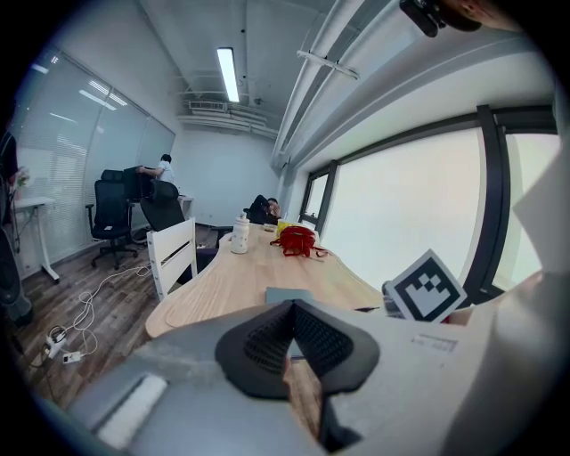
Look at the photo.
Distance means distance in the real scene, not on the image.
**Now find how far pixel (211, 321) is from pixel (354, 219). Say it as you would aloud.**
five feet

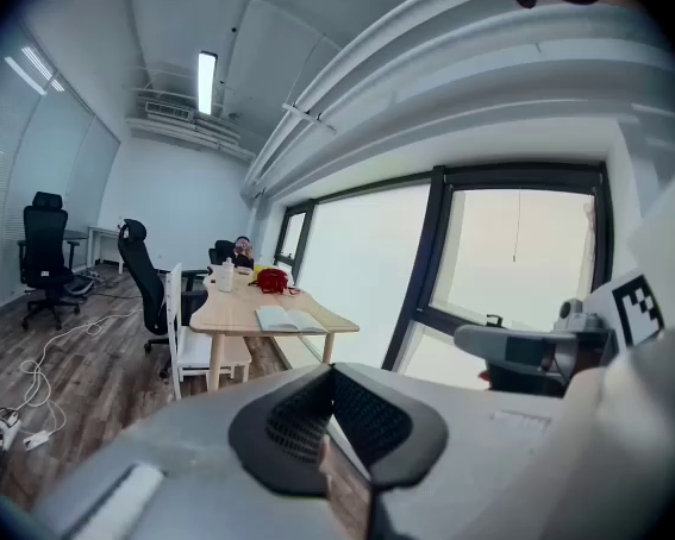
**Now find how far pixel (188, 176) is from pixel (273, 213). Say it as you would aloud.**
seven feet

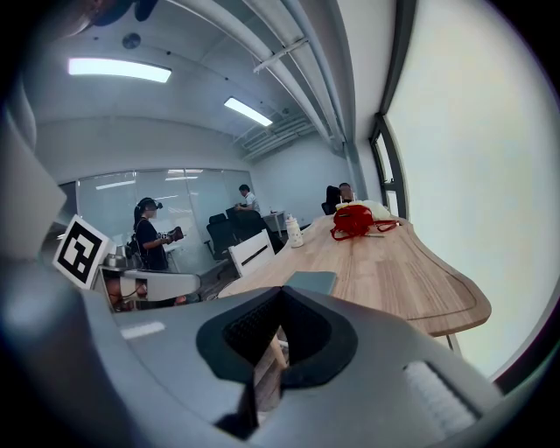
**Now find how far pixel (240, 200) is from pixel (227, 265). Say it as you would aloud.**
six feet

